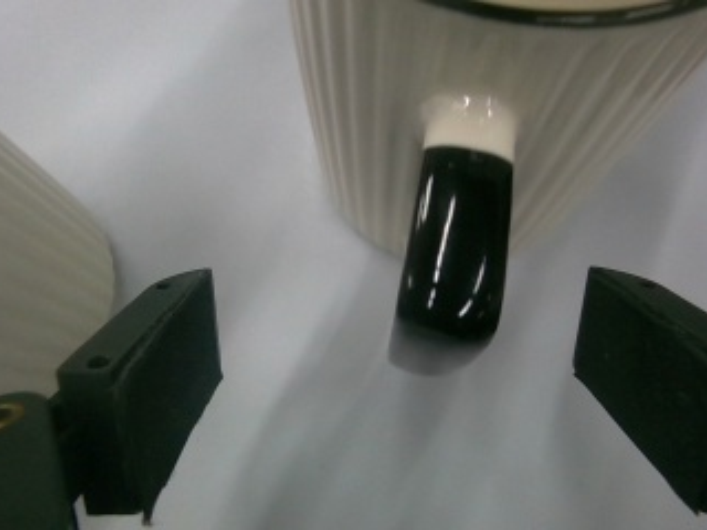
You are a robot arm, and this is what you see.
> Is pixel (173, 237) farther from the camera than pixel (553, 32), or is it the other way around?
pixel (173, 237)
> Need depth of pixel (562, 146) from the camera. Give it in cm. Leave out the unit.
8.7
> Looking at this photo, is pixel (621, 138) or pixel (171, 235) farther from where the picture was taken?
pixel (171, 235)
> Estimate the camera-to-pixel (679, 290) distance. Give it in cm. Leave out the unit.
14.8
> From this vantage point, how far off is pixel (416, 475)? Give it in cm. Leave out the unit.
13.1
